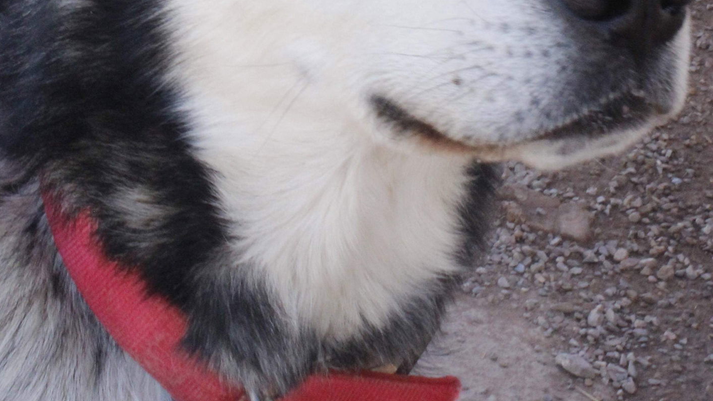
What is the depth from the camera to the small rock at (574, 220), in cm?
330.9
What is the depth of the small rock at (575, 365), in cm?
291.4
